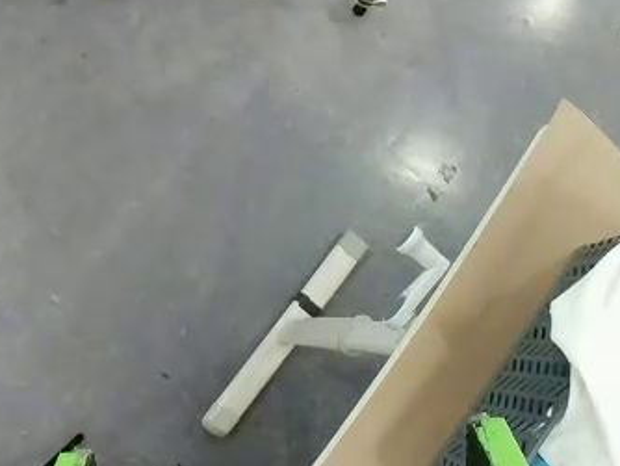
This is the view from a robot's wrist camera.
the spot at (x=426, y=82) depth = 156.9cm
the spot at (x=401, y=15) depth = 157.4cm
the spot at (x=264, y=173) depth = 143.6cm
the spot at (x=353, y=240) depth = 145.1cm
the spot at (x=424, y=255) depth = 150.3cm
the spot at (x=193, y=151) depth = 140.0cm
